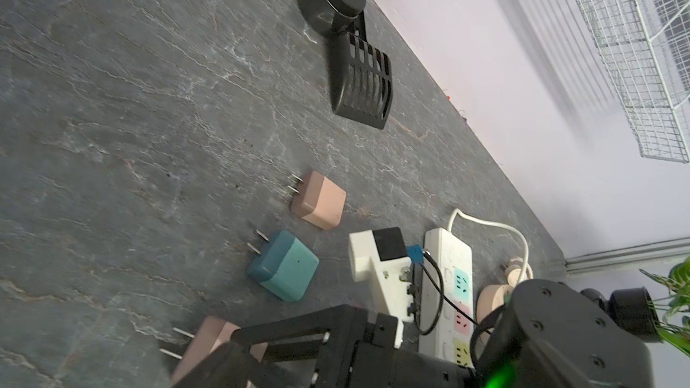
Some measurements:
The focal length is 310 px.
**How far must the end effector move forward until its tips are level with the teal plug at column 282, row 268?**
It's 133 mm.

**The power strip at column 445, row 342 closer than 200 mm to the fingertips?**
no

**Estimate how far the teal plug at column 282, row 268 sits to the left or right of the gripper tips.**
Estimate: 76 mm left.

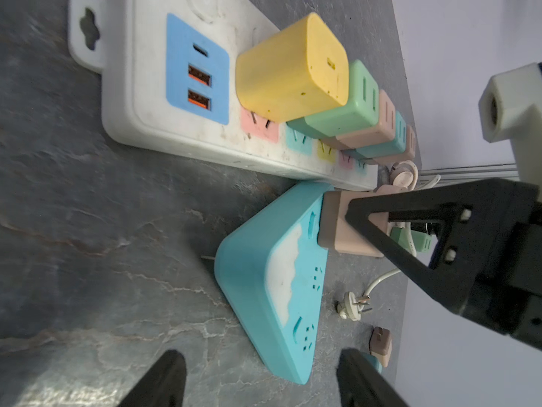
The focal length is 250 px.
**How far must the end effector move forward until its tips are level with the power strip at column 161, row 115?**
It's 42 mm.

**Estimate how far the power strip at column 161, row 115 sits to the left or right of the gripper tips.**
Estimate: 37 mm left.

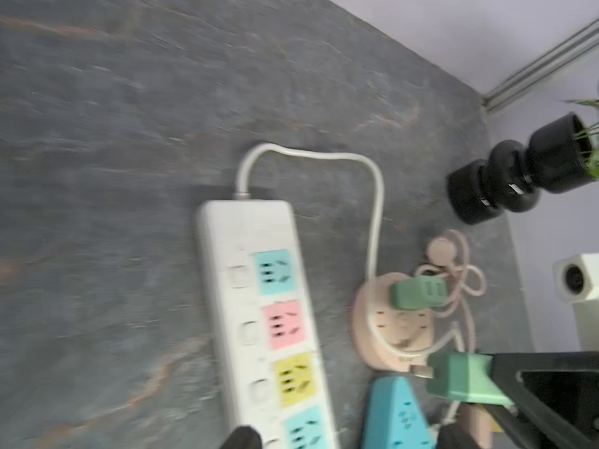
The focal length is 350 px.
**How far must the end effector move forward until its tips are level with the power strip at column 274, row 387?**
It's 129 mm.

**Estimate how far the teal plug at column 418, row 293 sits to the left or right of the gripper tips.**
Estimate: 75 mm right.

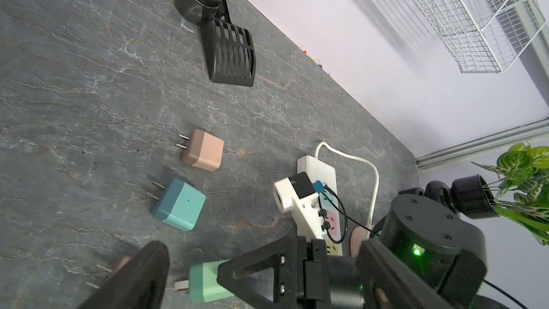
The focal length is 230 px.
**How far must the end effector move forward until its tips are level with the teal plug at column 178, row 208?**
It's 118 mm.

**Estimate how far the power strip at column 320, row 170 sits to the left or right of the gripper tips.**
Estimate: 111 mm right.

